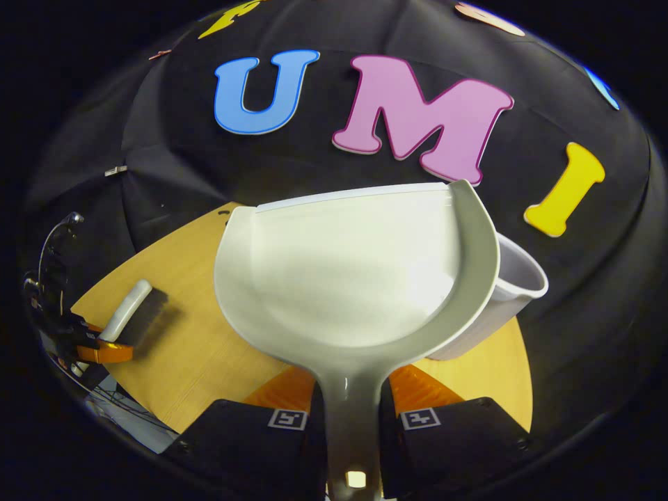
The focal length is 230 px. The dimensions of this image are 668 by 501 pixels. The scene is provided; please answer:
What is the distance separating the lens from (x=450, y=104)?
29.9 centimetres

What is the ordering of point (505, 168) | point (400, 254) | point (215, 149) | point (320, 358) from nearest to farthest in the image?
1. point (320, 358)
2. point (400, 254)
3. point (505, 168)
4. point (215, 149)

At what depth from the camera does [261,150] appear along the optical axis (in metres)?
0.543

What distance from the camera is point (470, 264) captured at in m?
0.140

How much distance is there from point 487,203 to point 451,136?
0.629ft

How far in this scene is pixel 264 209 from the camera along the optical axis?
0.684 ft

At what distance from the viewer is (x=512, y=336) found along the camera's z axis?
366mm

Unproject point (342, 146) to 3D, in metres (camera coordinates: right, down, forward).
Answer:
(0.016, -0.269, 0.459)

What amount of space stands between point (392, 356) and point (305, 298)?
0.264 ft

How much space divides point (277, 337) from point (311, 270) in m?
0.066

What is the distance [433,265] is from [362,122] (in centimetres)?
40.7

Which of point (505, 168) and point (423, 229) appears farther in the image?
point (505, 168)

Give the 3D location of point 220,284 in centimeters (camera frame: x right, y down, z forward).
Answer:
(-8.3, 2.8, 14.6)

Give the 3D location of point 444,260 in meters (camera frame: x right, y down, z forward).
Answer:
(0.083, 0.008, 0.154)

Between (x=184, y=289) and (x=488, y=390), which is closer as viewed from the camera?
(x=488, y=390)

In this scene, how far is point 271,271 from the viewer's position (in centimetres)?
18.4

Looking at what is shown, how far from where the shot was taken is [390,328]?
0.469 feet

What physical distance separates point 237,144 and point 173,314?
0.535 m

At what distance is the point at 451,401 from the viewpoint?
0.223 feet

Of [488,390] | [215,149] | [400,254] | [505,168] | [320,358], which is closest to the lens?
[320,358]

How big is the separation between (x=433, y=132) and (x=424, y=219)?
33.4 centimetres

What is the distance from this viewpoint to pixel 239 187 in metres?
0.672

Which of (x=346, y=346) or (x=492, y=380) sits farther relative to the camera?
(x=492, y=380)
